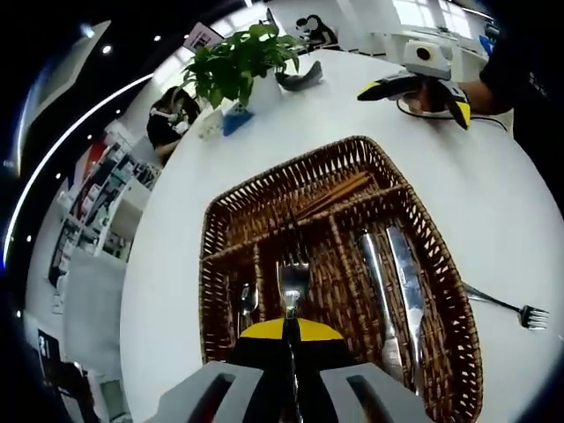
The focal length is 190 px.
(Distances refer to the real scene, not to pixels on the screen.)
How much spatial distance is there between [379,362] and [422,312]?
2.40 inches

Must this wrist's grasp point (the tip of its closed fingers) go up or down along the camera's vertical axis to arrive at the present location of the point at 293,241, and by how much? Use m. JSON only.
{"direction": "up", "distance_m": 0.036}

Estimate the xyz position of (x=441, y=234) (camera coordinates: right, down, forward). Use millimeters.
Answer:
(169, 7, 160)

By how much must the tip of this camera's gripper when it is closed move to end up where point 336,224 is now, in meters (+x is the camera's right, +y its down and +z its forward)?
(0.043, -0.054, 0.043)

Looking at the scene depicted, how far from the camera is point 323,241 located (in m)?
0.207

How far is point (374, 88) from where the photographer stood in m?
0.193

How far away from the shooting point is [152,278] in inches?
13.83

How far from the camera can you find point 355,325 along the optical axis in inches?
6.02

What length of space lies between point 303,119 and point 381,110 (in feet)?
0.598

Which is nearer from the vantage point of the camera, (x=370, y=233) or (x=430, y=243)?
(x=430, y=243)

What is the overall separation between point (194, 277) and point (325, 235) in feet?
0.779

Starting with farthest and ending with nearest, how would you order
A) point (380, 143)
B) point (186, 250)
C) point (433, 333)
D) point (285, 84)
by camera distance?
1. point (285, 84)
2. point (186, 250)
3. point (380, 143)
4. point (433, 333)

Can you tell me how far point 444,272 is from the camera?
11.4 centimetres

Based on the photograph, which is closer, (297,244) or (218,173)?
(297,244)

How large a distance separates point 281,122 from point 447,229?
43.5cm

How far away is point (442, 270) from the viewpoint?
11.7 cm

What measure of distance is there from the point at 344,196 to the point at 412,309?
152mm

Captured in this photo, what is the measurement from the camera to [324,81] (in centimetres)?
48.9

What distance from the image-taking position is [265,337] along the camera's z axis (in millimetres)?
82

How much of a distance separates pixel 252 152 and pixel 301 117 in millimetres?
148

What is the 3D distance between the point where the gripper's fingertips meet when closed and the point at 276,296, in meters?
0.071

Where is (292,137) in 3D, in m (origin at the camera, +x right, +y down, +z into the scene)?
(0.000, -0.195, 0.363)

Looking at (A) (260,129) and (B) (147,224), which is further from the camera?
(B) (147,224)

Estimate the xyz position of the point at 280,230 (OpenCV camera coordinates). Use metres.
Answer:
(-0.011, 0.002, 0.184)

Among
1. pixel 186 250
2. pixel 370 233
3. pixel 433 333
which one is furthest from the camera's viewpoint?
pixel 186 250

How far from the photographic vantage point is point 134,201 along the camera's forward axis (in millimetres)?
1810

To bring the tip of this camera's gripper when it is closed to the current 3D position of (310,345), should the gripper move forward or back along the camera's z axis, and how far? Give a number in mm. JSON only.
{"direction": "back", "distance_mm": 52}
